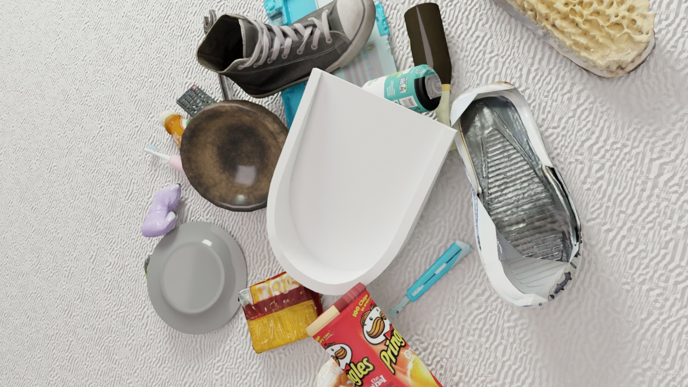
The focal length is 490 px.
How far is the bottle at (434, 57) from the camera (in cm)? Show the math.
Edges: (421, 3), (447, 126)
Real size parallel to the image plane ≈ 15.8 cm
Apparent size = √((447 − 421)² + (126 − 3)²) = 126 px
Distance from the camera = focal length × real size ÷ apparent size = 490 × 15.8 ÷ 126 = 61.4 cm
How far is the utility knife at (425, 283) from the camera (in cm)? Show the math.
Edges: (389, 313), (467, 243)
Real size parallel to the image plane ≈ 13.2 cm
Apparent size = √((467 − 389)² + (313 − 243)²) = 105 px
Distance from the camera = focal length × real size ÷ apparent size = 490 × 13.2 ÷ 105 = 61.6 cm
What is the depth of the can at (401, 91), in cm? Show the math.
Edges: (368, 91), (434, 70)
Real size parallel to the image plane ≈ 8.6 cm
Apparent size = √((434 − 368)² + (91 − 70)²) = 69 px
Distance from the camera = focal length × real size ÷ apparent size = 490 × 8.6 ÷ 69 = 61.1 cm
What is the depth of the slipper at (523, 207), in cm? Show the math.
Edges: (496, 83), (542, 305)
Real size parallel to the image plane ≈ 25.6 cm
Apparent size = √((542 − 496)² + (305 − 83)²) = 227 px
Distance from the camera = focal length × real size ÷ apparent size = 490 × 25.6 ÷ 227 = 55.3 cm
